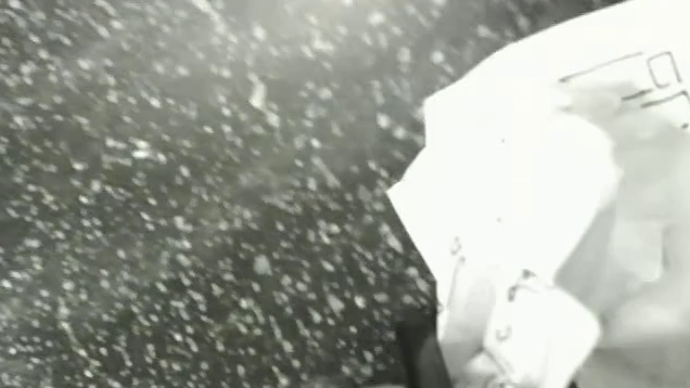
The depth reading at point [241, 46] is 173 millimeters.
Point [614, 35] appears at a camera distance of 147 millimeters.
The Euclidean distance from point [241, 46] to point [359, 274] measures 56 millimeters.
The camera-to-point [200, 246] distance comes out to 191 millimeters.
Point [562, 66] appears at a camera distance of 150 millimeters.
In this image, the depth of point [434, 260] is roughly 157 millimeters.
